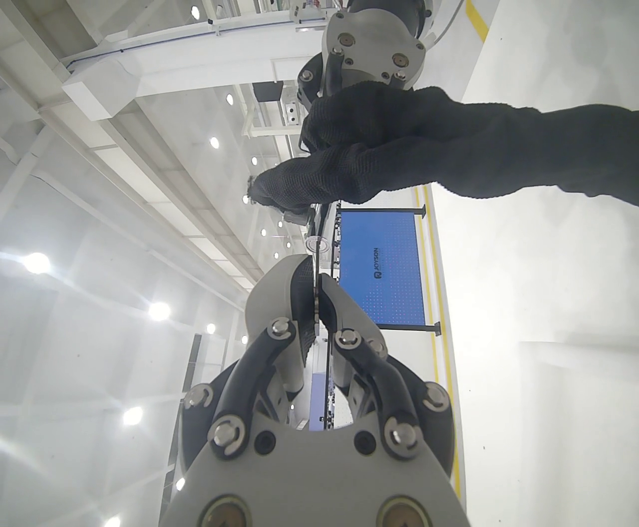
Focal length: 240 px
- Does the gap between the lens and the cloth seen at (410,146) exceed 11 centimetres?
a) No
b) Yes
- a
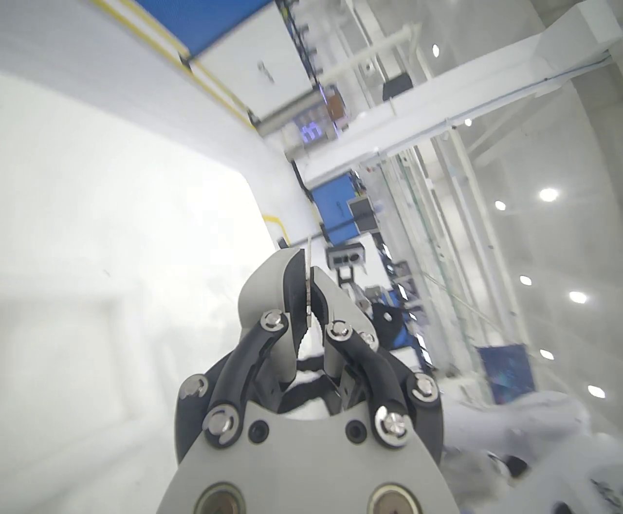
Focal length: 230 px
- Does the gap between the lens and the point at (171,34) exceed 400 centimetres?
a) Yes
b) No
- b
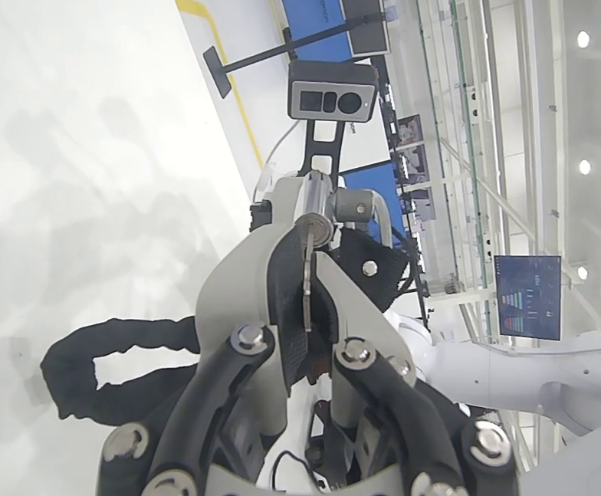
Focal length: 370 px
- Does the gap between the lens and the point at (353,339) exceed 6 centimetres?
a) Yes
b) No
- a
